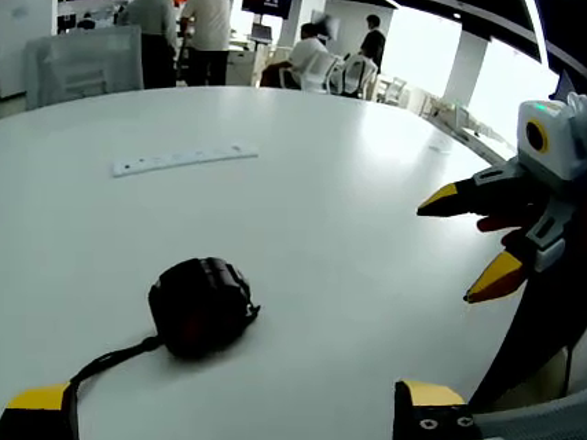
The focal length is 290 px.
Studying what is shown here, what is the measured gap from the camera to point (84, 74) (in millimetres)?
776

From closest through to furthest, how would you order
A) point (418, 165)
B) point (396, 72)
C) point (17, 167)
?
point (17, 167) < point (418, 165) < point (396, 72)

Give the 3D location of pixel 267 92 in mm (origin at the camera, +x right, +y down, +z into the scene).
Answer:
(-86, -495, 1054)

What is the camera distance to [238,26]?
3.722 metres

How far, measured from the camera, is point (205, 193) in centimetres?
43.3

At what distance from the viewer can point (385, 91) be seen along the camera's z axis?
14.587ft

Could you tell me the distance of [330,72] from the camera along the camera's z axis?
2935 millimetres

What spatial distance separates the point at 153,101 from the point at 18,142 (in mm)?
417

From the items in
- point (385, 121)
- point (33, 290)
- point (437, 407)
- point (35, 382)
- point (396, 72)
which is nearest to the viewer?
point (437, 407)

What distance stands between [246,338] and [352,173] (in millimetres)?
452

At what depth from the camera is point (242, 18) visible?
12.034 feet

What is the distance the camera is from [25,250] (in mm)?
252

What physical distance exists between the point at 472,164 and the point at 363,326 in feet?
3.829

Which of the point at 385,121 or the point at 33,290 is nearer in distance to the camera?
the point at 33,290

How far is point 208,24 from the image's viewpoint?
2.368 metres

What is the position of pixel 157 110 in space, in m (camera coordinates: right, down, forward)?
(-0.355, -0.305, 0.688)

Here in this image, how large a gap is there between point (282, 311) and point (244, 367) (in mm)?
78

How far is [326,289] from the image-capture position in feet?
1.122

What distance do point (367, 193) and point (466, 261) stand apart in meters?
0.241

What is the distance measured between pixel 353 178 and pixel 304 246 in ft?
0.908

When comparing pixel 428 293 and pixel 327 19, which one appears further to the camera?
pixel 327 19

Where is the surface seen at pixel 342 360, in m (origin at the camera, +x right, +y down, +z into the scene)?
(0.055, 0.141, 0.270)

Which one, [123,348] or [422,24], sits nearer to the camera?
[123,348]
